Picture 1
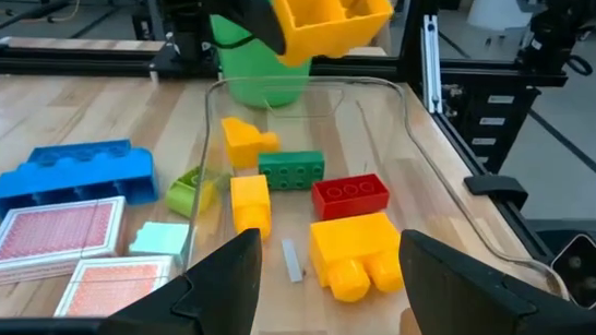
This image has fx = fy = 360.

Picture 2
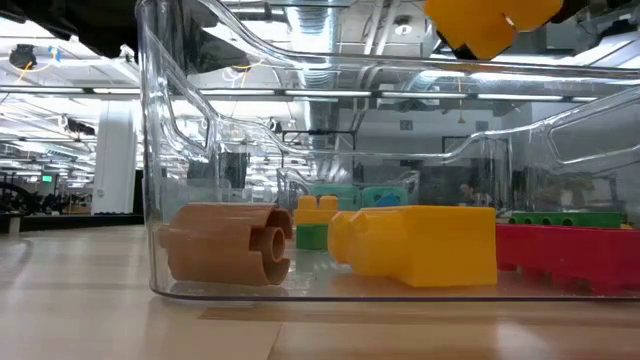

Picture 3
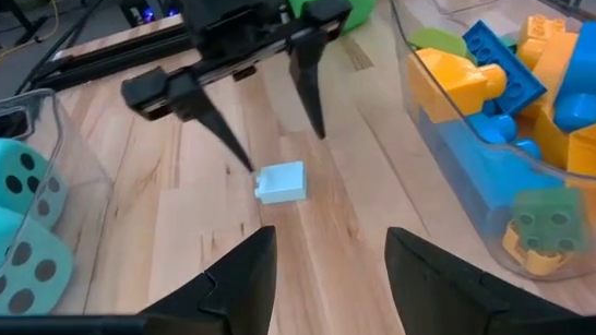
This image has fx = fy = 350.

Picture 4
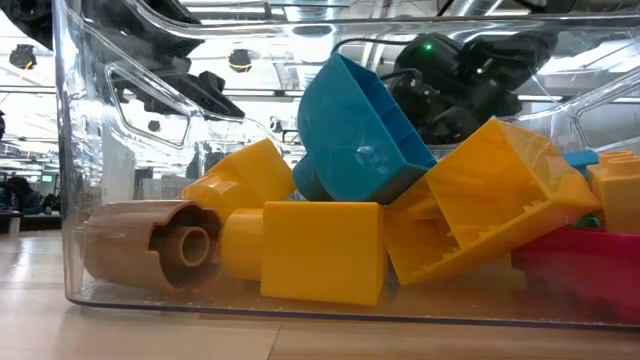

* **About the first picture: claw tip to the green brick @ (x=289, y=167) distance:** 9 inches
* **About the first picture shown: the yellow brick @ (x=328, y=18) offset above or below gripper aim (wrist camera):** Up by 3 inches
